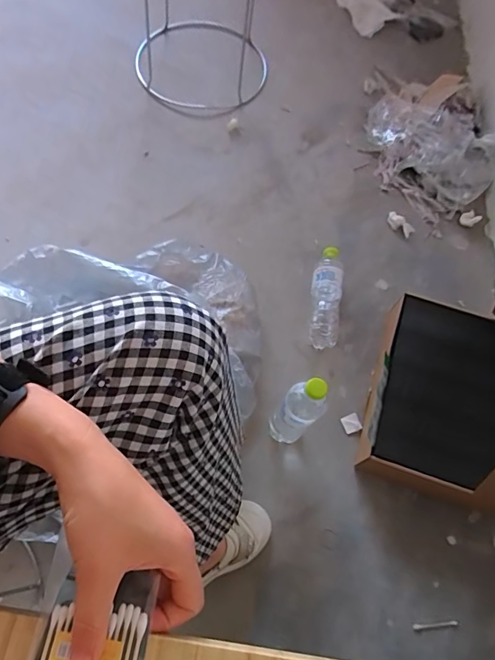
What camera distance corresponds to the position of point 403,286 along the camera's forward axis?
1000mm

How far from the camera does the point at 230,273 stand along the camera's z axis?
0.894 meters

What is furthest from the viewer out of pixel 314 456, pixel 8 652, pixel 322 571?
pixel 314 456

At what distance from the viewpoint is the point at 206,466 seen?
423 millimetres

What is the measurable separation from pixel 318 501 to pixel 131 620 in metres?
0.614

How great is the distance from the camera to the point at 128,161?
1110mm

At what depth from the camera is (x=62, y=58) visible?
4.088 ft

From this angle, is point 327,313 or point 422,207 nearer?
point 327,313

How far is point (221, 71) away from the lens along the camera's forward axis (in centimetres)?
124.1

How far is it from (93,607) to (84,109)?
1.233 meters

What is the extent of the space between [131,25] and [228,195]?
0.590 meters

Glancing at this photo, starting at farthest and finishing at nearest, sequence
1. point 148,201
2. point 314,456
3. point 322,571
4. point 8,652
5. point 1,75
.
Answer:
point 1,75
point 148,201
point 314,456
point 322,571
point 8,652

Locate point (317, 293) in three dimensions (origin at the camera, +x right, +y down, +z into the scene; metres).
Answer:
(0.142, -0.070, 0.949)

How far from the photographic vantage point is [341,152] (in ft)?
3.758

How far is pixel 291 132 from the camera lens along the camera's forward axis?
115.4 centimetres

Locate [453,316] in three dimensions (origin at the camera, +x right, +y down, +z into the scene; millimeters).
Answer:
(392, -21, 896)

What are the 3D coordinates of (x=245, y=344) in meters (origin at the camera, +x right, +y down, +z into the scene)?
(-0.005, 0.032, 0.837)

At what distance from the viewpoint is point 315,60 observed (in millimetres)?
1311

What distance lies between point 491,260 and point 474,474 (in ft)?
1.750

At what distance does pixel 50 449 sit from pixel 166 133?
42.32 inches

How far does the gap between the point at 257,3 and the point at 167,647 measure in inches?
60.37

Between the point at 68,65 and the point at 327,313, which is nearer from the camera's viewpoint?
the point at 327,313

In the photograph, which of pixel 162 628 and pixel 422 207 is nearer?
pixel 162 628
